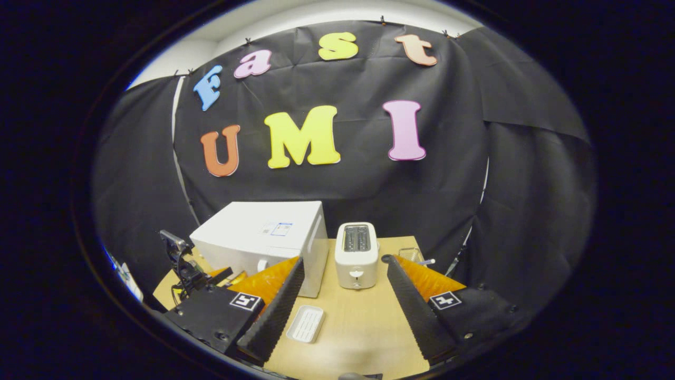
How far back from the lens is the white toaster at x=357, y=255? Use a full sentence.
The estimated depth of the white toaster at x=357, y=255 from the camera is 0.451 m.
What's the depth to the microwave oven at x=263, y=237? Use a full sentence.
Measured from the camera, the microwave oven at x=263, y=237 is 0.411 m away.
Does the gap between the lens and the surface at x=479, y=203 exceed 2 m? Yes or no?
no
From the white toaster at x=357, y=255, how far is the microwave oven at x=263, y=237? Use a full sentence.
distance from the white toaster at x=357, y=255 to the microwave oven at x=263, y=237 is roughly 0.266 m
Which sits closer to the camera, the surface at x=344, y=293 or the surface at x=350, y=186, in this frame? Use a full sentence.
Comparing how far the surface at x=344, y=293 and the surface at x=350, y=186 are from the camera, the nearer is the surface at x=344, y=293.
